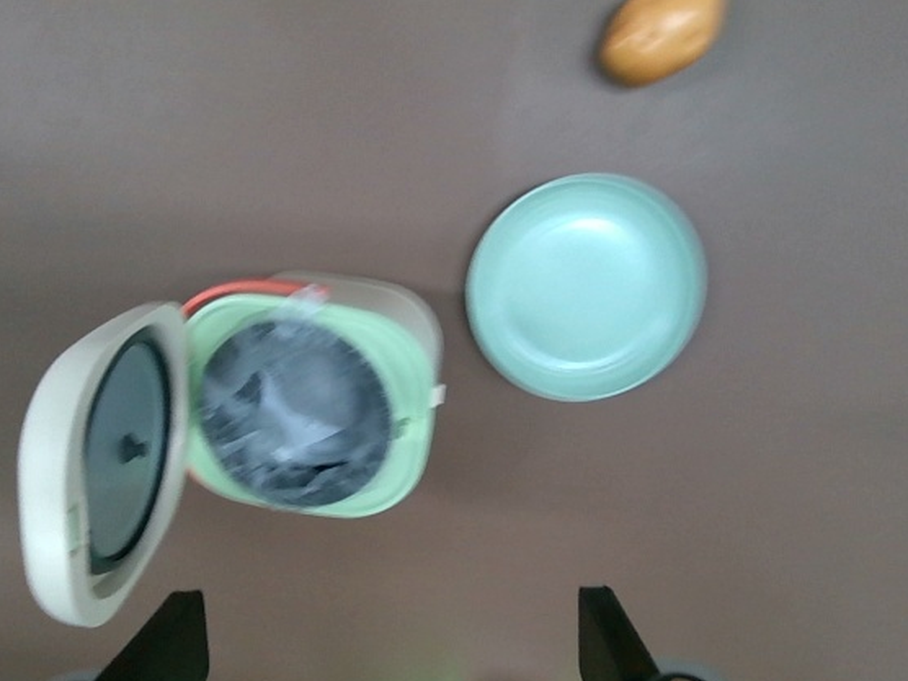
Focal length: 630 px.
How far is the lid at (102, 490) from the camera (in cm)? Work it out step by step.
True size ~ 17.1 cm
Endpoints: (102, 325), (102, 623)
Apparent size = 623 - 325 = 298 px
Depth = focal length * true size / apparent size = 630 * 17.1 / 298 = 36.2 cm
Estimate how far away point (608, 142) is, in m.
0.54
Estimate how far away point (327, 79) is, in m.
0.54
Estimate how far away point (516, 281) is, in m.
0.57
